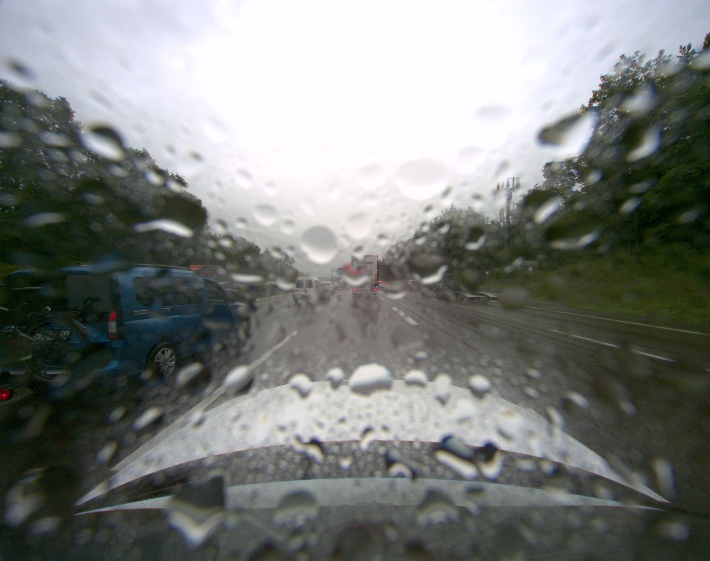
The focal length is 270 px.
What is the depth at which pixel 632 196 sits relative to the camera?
58.2ft

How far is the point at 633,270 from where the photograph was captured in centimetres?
1607

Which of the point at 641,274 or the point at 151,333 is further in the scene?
the point at 641,274

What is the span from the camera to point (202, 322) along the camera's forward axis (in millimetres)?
4925

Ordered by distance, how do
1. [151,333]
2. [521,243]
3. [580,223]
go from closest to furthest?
[151,333]
[580,223]
[521,243]

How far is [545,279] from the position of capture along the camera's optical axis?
2312 cm

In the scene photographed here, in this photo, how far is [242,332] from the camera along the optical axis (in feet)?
21.8

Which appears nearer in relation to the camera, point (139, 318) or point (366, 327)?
point (139, 318)

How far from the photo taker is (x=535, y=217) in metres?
67.0

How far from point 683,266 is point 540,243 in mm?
37853

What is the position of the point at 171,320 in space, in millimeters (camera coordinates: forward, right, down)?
(4159, -2958, 638)

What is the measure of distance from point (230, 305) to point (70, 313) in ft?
10.9

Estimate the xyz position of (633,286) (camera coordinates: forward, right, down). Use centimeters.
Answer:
(1448, 1491, 38)

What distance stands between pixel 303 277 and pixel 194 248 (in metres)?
67.4

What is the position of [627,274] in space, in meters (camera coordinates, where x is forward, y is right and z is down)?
(15.82, 15.94, -0.27)

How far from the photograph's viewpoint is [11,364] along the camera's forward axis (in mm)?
2689

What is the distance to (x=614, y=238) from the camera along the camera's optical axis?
25.5 metres

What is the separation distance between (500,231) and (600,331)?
207 feet

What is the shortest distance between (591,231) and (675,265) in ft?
35.6

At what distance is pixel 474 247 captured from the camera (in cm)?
4638

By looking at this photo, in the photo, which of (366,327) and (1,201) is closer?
(366,327)

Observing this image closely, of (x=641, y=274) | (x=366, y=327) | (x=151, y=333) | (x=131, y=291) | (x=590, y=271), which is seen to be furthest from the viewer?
(x=366, y=327)

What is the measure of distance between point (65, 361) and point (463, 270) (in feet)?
166
